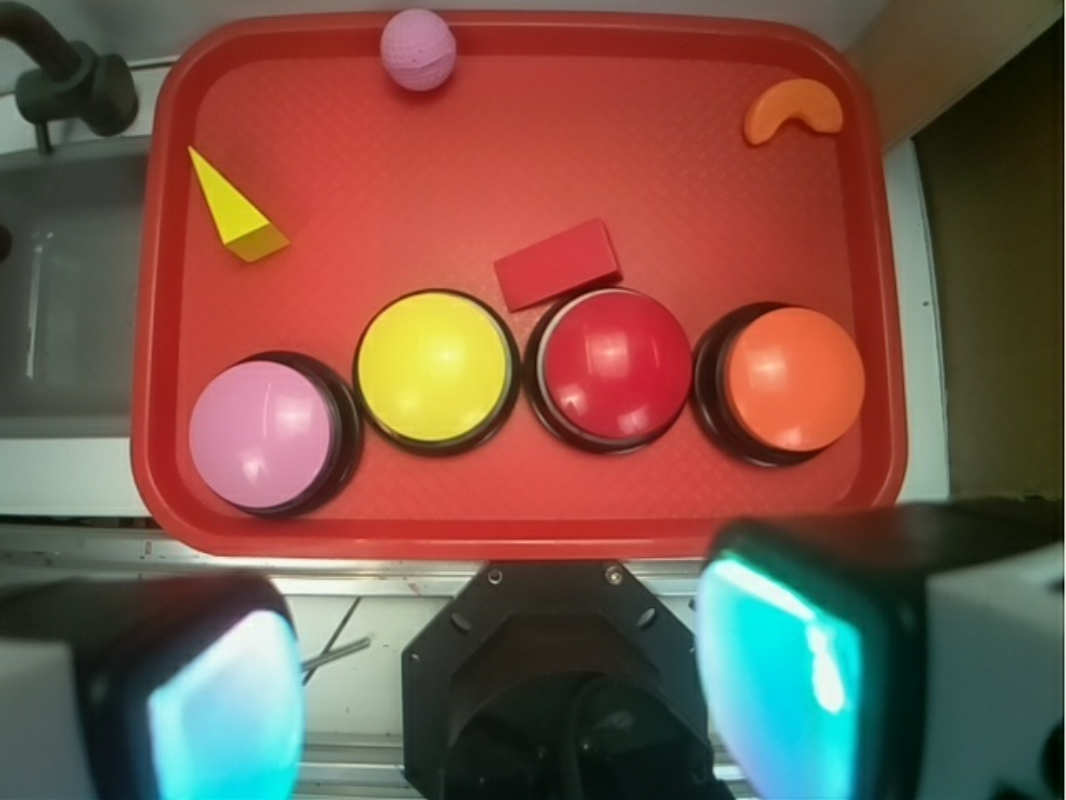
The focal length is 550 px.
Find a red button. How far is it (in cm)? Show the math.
Location: (613, 365)
Edges: (530, 370), (692, 370)
Apparent span = 692 - 530 = 162 px
True span ~ 7.9 cm
Depth = focal length * true span / apparent span = 550 * 7.9 / 162 = 26.8 cm
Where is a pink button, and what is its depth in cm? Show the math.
Location: (264, 434)
Edges: (211, 489), (309, 380)
Apparent span = sqrt((309 - 211)**2 + (489 - 380)**2) = 147 px
True span ~ 7.1 cm
Depth = focal length * true span / apparent span = 550 * 7.1 / 147 = 26.6 cm
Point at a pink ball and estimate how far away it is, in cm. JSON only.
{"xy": [415, 47], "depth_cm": 27.4}
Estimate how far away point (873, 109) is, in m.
0.30
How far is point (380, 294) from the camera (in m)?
0.29
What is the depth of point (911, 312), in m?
0.30
